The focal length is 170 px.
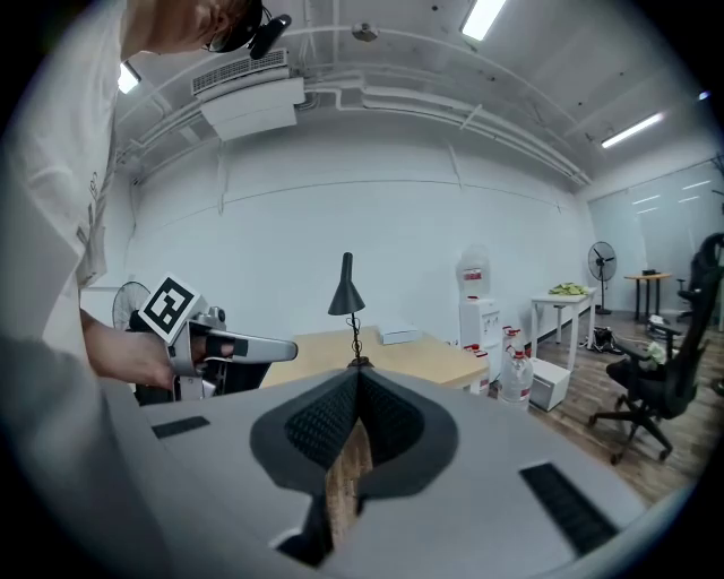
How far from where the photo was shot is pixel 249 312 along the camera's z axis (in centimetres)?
138.1

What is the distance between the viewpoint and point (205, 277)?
4.354 feet

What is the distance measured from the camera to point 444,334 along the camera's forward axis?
1589 mm

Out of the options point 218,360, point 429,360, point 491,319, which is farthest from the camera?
point 491,319

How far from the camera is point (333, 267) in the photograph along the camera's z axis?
1484 mm

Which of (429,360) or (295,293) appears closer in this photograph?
(429,360)

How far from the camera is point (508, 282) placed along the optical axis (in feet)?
5.62

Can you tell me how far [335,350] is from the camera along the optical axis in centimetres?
98.0

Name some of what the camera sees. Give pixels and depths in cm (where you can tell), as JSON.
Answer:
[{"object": "water dispenser", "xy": [476, 303]}, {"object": "lamp", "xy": [345, 295], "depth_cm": 62.8}]

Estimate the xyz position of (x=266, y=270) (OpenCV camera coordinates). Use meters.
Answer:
(-0.865, -0.146, 1.411)

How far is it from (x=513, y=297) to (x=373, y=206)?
1.98 metres

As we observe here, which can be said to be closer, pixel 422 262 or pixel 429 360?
pixel 429 360

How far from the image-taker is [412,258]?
1.57 meters

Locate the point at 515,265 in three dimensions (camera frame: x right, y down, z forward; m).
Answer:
(1.928, -0.279, 1.737)

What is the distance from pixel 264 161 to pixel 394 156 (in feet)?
4.60

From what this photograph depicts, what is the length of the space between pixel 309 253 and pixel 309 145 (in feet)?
4.05

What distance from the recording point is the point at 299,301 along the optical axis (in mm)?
1441

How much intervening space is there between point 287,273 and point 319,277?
28.7cm
